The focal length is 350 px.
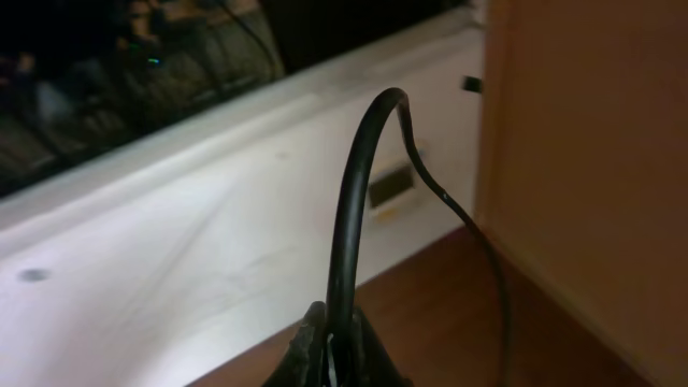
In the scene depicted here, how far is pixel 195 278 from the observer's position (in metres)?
0.449

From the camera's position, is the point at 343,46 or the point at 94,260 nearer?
the point at 94,260

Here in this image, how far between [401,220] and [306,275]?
0.181 metres

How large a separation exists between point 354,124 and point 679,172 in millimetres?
332

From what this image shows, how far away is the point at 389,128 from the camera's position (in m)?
0.457

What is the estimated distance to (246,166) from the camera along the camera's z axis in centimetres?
39.0

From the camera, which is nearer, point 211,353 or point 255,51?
point 255,51

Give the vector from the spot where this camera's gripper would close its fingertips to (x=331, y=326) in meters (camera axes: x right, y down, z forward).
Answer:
(-0.002, -0.005, -0.016)

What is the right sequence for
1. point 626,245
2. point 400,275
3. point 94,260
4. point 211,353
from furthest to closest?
point 400,275
point 211,353
point 626,245
point 94,260

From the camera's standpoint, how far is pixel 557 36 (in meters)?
0.386

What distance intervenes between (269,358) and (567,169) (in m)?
0.530

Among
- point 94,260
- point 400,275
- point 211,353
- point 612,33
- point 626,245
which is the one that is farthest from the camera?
point 400,275

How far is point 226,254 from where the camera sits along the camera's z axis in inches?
17.74

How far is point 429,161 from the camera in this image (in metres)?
0.524

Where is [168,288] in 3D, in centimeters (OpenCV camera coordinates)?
(-21.7, 12.0, 43.7)

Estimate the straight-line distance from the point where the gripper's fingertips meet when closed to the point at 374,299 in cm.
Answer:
55.2

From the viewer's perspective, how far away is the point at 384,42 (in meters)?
0.441

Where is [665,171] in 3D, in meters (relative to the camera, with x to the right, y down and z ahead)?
(0.325, -0.022, 0.346)

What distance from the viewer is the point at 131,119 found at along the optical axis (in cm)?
36.5

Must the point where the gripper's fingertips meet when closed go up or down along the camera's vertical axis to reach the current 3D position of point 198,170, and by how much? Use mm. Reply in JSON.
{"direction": "up", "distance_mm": 59}

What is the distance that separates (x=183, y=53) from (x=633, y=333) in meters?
0.659

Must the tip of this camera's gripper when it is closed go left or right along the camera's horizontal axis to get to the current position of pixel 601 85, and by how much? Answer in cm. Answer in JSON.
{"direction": "right", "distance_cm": 27.6}

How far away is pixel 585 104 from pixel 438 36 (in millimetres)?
192

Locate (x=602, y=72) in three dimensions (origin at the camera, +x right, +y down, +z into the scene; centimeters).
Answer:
(27.2, -12.5, 35.9)

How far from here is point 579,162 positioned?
43.0 cm

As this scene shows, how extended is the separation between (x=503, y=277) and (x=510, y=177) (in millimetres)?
177
